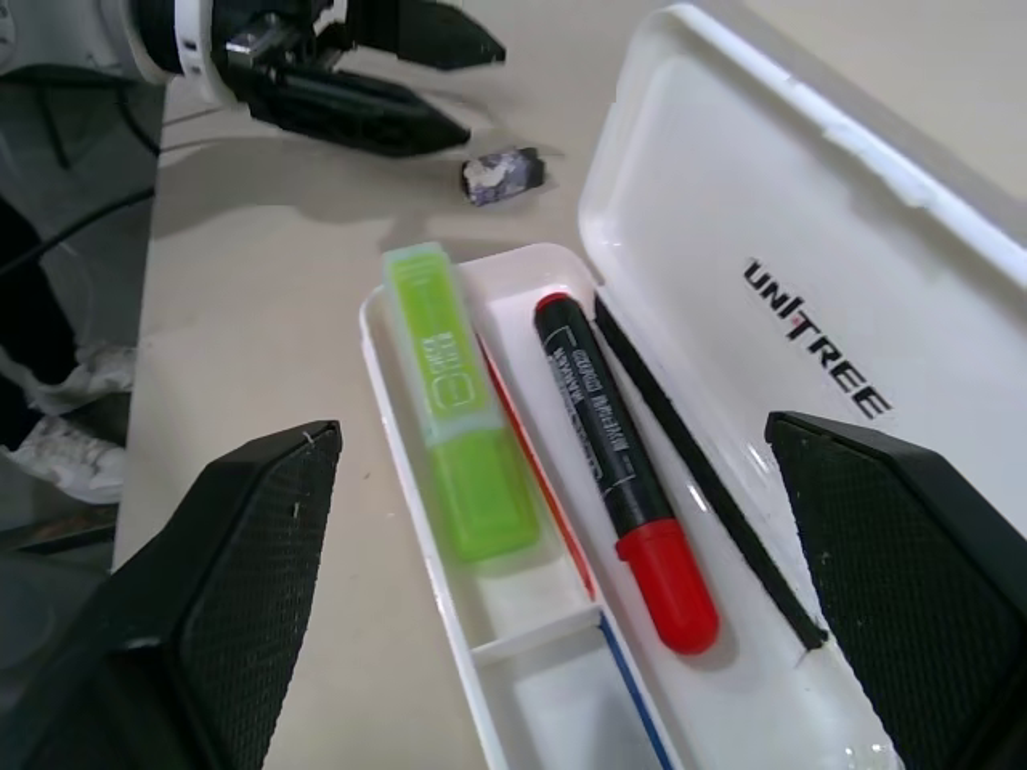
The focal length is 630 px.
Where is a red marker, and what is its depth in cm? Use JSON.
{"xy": [653, 549], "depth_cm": 17.2}
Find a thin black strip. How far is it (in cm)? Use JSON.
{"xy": [811, 634], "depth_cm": 16.5}
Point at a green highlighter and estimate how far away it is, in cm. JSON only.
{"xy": [478, 469], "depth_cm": 18.9}
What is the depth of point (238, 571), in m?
0.064
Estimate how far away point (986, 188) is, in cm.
31.0
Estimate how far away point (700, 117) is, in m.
0.197
